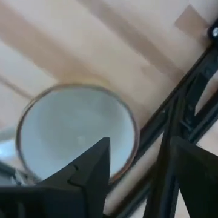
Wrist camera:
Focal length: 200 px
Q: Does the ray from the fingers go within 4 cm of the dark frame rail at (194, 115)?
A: no
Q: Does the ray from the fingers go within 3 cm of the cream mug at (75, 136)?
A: no
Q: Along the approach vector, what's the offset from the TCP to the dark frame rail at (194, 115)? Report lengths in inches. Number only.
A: 4.7
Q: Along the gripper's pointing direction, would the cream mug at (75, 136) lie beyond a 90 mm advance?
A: no
